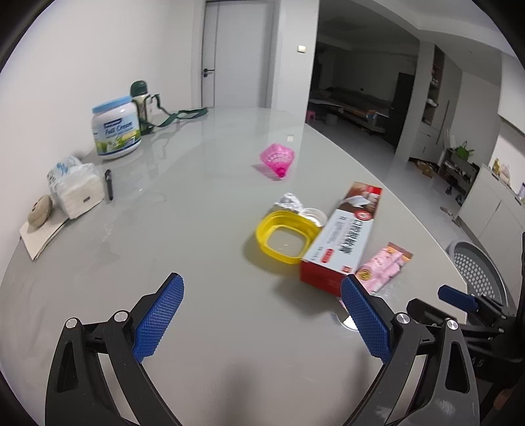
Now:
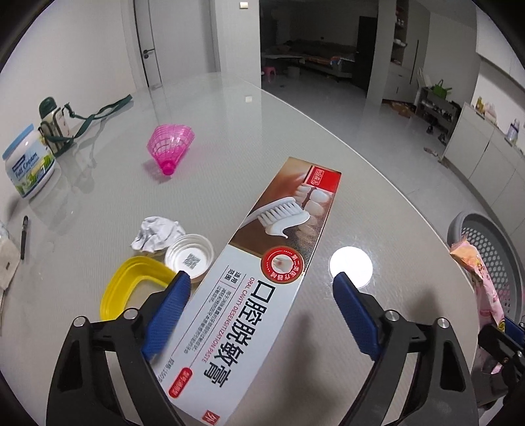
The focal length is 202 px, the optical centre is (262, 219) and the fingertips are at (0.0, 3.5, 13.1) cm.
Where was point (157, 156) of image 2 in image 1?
[274, 163]
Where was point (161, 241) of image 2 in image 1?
[297, 206]
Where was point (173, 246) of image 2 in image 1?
[301, 212]
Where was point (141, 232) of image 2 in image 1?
[283, 199]
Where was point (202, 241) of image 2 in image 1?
[315, 213]
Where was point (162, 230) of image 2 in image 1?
[296, 201]
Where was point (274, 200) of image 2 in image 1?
[353, 196]
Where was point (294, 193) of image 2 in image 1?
[361, 194]
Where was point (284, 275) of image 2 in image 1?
[365, 218]
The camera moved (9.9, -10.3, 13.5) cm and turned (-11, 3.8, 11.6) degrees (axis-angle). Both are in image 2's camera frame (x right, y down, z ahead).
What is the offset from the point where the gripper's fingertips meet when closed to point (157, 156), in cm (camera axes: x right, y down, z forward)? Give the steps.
Match in image 1: (274, 163)
Lens distortion: too large to triangulate
Depth ≈ 22.4 cm
Right of the camera ≈ -13.5 cm
Down from the camera ≈ -8.1 cm
Offset = (right, down, depth) - fingertips = (-13.5, -8.1, 22.4) - (0.0, 3.5, 13.1) = (-13.5, -11.6, 9.3) cm
Between the fingers? no
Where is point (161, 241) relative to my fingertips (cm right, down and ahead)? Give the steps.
Match in image 1: (297, 206)
Lens distortion: small
Without the rotation = (297, 206) rotated by (11, -3.8, -11.6) degrees = (277, 161)
Parallax in x = 277 - 161 = 116 px
Pixels from centre = 277 - 262 = 15 px
Depth = (focal length * move right - pixels from centre * move ahead) / parallax = (202 * 9.9 - 15 * 13.5) / 116 = (1999.8 - 202.5) / 116 = 1797.3 / 116 = 15.5 cm
Right of the camera ≈ -8.5 cm
Down from the camera ≈ 1.8 cm
Offset = (right, down, depth) - fingertips = (-8.5, 1.8, 15.5) - (0.0, 3.5, 13.1) = (-8.5, -1.7, 2.4) cm
Between the fingers? no
